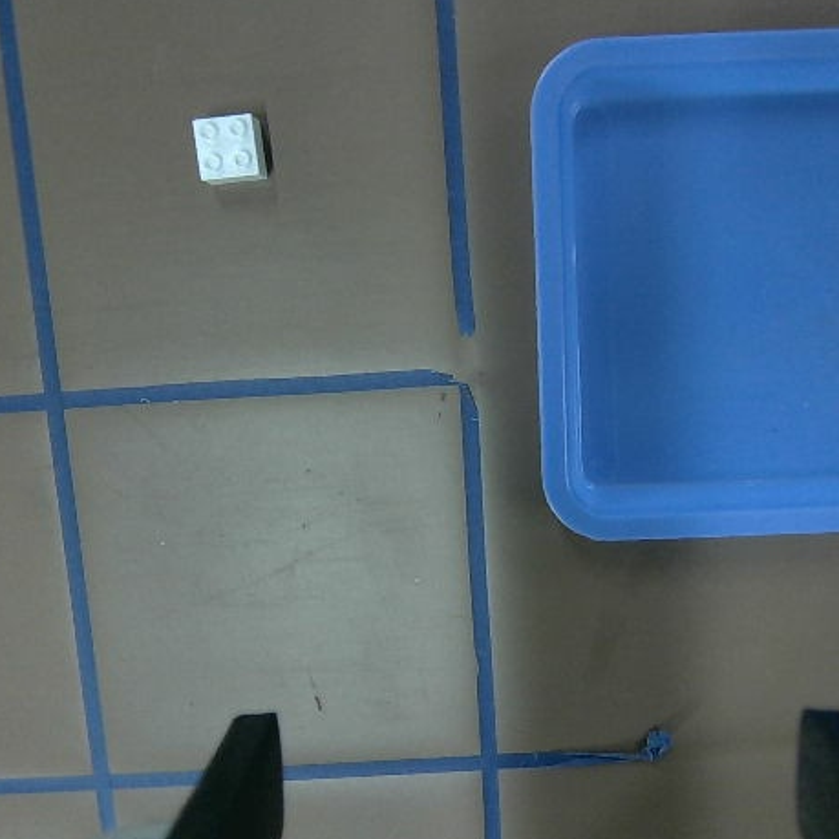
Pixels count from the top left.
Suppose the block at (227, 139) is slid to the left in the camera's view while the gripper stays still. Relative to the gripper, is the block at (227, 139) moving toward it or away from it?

Away from it.

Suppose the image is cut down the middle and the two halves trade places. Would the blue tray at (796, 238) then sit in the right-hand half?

No.

